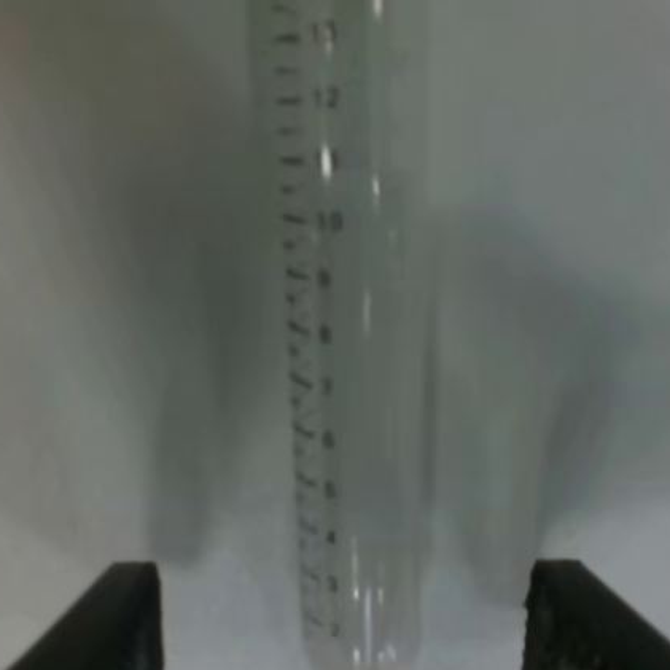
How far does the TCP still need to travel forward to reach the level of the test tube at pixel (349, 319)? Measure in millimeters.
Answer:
22 millimeters
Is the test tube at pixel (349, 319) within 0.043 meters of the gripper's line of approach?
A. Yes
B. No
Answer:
A
